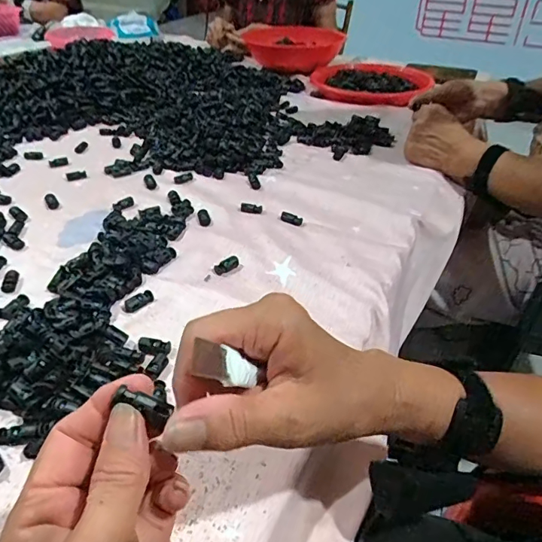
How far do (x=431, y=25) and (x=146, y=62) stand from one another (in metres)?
1.485

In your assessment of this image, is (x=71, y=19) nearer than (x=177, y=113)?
No

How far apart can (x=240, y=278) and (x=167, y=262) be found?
8.4 cm

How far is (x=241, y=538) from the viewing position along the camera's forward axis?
11.16 inches

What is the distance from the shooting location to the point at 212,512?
29.7 centimetres

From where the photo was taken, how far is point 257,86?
91.9 centimetres

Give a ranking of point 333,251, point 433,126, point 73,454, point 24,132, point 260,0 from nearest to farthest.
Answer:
1. point 73,454
2. point 333,251
3. point 433,126
4. point 24,132
5. point 260,0

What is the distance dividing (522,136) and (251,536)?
797mm

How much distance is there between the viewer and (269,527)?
0.954 ft

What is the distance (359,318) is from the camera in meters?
0.434

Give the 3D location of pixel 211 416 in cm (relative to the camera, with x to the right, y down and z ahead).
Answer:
(-2.5, 6.2, 20.0)

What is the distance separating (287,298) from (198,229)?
12.78 inches

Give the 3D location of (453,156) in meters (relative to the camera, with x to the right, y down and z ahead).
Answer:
(0.253, -0.158, 0.644)

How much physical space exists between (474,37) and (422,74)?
123.7 centimetres

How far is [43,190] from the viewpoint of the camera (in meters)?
0.611

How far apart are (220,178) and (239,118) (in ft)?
0.503

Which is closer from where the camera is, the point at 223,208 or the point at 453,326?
the point at 223,208

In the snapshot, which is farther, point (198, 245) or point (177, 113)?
point (177, 113)

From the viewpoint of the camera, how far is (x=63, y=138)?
0.756 meters

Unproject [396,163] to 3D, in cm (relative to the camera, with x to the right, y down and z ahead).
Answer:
(18.5, -15.9, 68.7)

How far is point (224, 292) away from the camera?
464 mm

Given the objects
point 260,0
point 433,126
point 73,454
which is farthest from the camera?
point 260,0

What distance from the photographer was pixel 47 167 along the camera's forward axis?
668mm
